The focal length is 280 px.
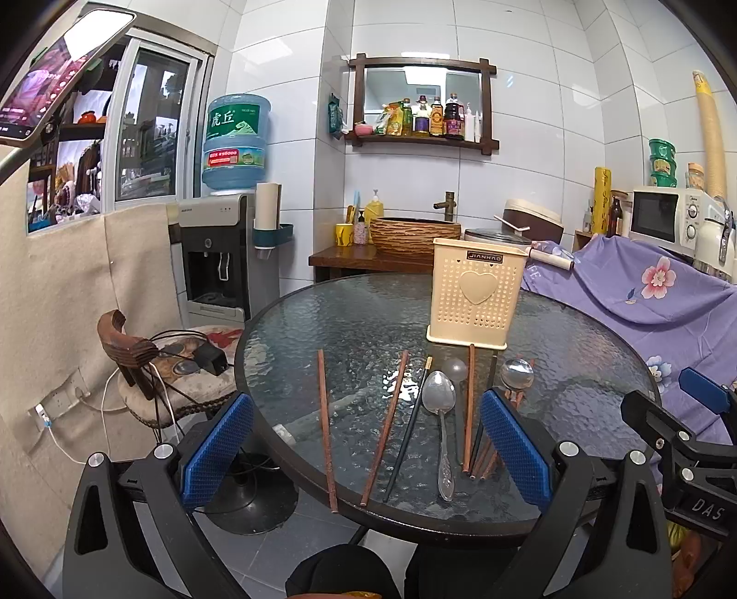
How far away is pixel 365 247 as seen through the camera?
129.8cm

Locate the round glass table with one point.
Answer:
(323, 323)

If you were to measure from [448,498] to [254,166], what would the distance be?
1115mm

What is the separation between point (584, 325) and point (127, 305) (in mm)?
1355

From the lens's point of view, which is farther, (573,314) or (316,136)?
(316,136)

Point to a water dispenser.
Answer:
(217, 258)

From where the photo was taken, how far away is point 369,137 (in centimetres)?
120.5

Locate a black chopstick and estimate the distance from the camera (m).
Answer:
[408, 431], 0.260 m

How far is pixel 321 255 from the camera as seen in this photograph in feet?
3.559

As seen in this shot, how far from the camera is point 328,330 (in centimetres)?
47.3

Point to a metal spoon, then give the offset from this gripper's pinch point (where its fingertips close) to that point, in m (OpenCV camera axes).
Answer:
[440, 406], offset (0.077, 0.068, 0.154)

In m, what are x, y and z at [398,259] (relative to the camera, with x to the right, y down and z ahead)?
(0.113, -0.190, 1.051)

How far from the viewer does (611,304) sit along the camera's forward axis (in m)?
0.691

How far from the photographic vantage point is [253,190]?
933 millimetres

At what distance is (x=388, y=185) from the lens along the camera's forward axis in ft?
4.447

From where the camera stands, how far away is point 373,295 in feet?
2.139

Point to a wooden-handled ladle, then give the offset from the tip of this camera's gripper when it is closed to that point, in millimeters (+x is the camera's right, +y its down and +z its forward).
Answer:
(517, 374), offset (183, 45, 177)

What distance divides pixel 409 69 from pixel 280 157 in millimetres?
877

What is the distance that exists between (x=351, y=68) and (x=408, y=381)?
1618 mm

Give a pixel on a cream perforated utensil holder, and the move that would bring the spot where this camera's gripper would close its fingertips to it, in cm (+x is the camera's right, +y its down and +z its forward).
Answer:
(477, 297), offset (16.1, -5.3, 26.5)

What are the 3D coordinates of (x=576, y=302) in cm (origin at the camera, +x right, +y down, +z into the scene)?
(72.2, -2.5, 78.9)

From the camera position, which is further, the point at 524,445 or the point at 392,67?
the point at 392,67
